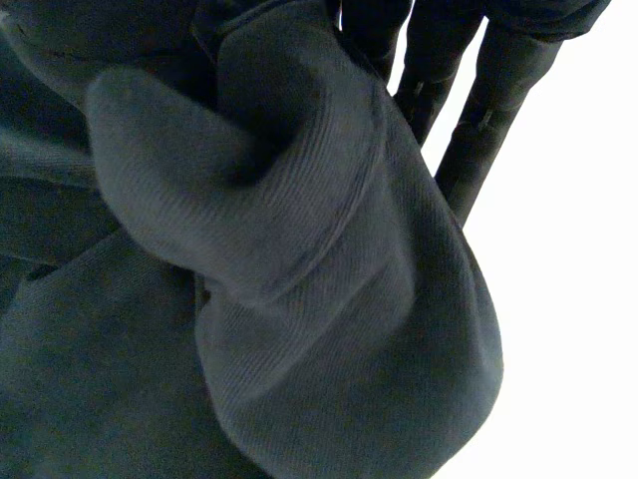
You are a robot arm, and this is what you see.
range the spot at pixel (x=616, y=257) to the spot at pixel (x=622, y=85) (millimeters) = 286
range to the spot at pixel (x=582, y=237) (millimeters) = 542
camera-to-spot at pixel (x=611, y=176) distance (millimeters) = 582
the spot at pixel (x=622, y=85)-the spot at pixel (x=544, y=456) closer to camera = spot at pixel (x=544, y=456)
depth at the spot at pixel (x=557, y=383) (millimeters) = 465
